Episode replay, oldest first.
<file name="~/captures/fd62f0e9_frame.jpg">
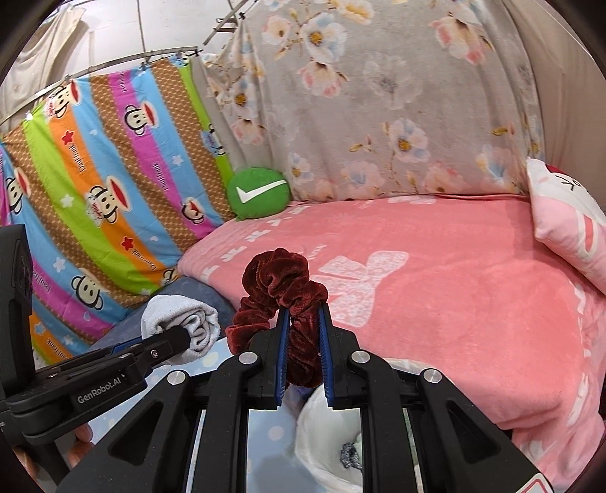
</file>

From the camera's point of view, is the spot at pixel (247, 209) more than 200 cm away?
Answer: No
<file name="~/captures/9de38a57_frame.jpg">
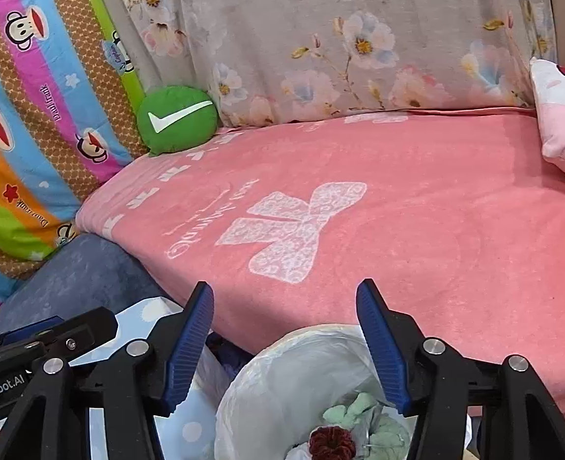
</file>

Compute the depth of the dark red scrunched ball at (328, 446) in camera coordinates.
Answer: 36.3 cm
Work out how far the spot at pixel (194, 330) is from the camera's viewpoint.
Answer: 10.0 cm
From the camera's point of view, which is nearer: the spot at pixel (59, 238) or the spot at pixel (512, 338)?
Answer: The spot at pixel (512, 338)
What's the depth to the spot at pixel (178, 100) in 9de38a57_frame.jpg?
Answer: 115.9 cm
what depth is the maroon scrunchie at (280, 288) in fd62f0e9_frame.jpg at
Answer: 12.6 cm
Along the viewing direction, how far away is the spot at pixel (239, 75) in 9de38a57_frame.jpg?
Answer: 100.3 cm
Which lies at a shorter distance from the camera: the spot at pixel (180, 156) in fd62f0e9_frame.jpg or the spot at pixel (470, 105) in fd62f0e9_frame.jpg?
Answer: The spot at pixel (470, 105) in fd62f0e9_frame.jpg
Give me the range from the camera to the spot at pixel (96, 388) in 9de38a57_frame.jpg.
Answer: 6.6 cm
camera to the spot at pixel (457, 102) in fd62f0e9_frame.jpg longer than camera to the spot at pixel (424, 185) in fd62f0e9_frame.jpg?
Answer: No
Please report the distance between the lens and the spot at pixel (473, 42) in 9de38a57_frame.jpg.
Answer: 54.5 cm
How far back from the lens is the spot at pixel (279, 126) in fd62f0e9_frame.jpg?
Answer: 101.9 cm
